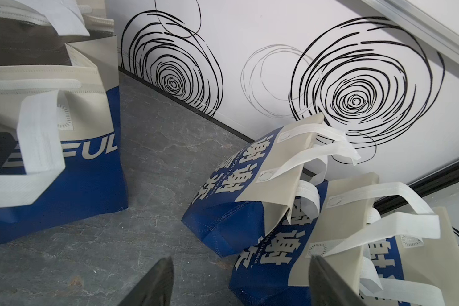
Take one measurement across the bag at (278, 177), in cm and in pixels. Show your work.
Physical span ~ 31.0 cm
Edges: (192, 231), (345, 136)
Span in pixels = sqrt((345 - 192)**2 + (231 - 136)**2) = 180 px
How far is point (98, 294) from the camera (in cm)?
32.7
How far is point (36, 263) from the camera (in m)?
0.319
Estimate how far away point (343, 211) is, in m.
0.297
